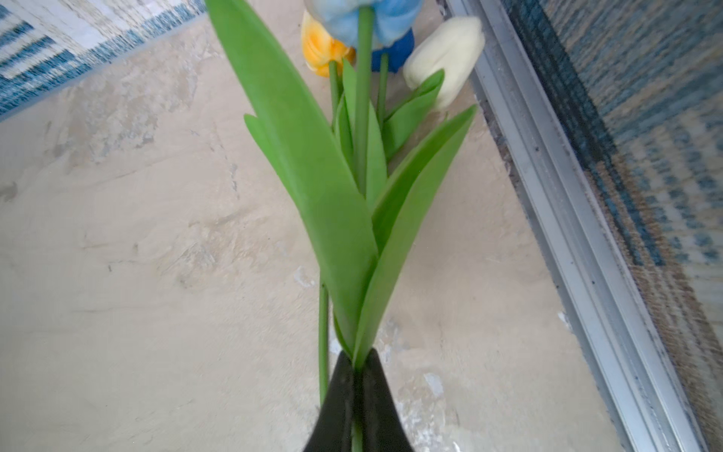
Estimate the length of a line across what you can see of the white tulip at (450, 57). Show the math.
True span ≈ 2.9 cm
Edges: (426, 38), (469, 73)
Apparent span = √((469 - 426)² + (73 - 38)²) = 55 px
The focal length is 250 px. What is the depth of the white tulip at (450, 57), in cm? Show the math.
Depth = focal length × true span / apparent span = 250 × 2.9 / 55 = 13.2 cm
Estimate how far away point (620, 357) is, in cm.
14.9
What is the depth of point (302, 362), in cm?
15.2
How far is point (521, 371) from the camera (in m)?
0.133
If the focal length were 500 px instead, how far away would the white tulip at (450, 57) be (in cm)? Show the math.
Depth = focal length × true span / apparent span = 500 × 2.9 / 55 = 26.4 cm
